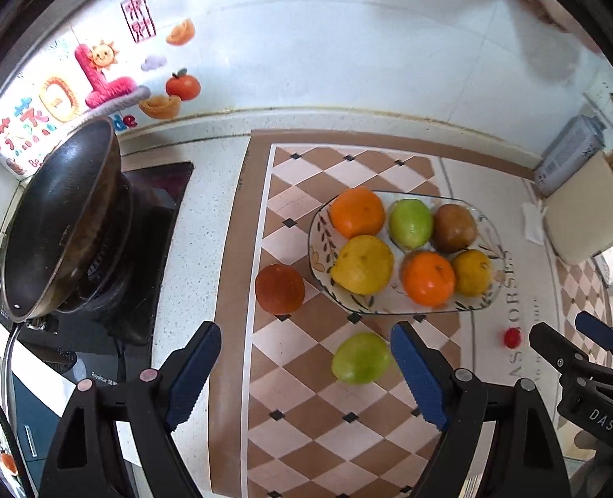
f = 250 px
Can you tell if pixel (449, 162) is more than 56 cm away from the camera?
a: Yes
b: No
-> b
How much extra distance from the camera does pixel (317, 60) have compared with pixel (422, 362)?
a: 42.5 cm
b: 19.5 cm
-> b
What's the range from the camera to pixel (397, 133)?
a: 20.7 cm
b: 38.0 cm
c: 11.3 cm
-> b
